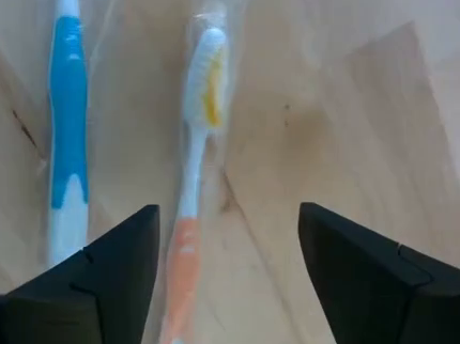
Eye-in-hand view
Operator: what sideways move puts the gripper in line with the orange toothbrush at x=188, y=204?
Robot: 1.6 cm to the left
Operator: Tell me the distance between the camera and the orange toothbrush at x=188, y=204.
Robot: approx. 13.2 cm
